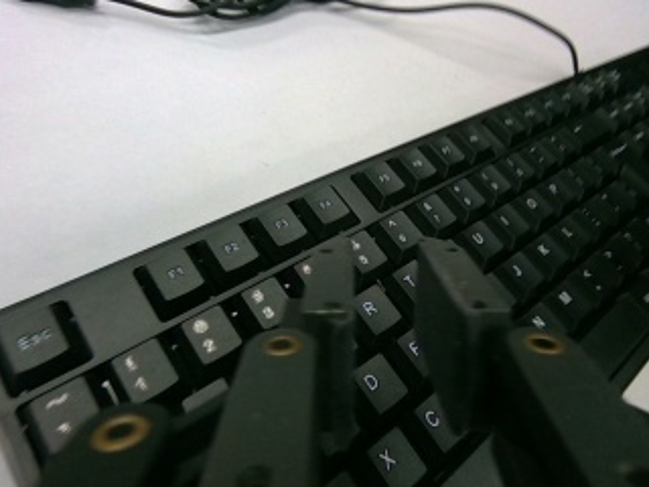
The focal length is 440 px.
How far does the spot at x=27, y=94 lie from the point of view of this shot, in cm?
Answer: The z-distance from the camera to the spot at x=27, y=94 is 18.7 cm.
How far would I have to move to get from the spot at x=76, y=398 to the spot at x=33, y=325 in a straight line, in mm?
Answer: Straight-line distance, the spot at x=76, y=398 to the spot at x=33, y=325: 23 mm.
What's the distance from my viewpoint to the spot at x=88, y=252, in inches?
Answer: The spot at x=88, y=252 appears at a camera distance of 6.1 in.
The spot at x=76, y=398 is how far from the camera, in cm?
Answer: From where the picture was taken, the spot at x=76, y=398 is about 11.1 cm away.
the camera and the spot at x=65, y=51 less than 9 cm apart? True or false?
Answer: False
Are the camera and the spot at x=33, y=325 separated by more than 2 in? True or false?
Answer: True
